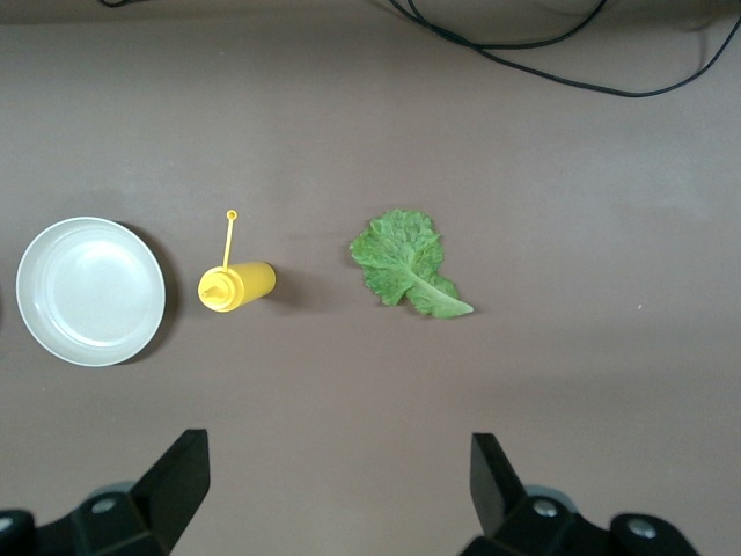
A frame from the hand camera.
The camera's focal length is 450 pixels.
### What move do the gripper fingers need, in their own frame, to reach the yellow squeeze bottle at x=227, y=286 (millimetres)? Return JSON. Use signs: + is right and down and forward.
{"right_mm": -134, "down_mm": -19, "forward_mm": 293}

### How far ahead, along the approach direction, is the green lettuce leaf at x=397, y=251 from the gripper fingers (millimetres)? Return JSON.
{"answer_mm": 420}

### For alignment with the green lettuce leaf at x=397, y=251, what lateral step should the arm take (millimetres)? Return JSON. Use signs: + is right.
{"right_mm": 45}

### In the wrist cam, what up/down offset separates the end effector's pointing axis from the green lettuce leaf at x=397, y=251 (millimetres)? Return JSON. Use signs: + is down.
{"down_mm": -47}

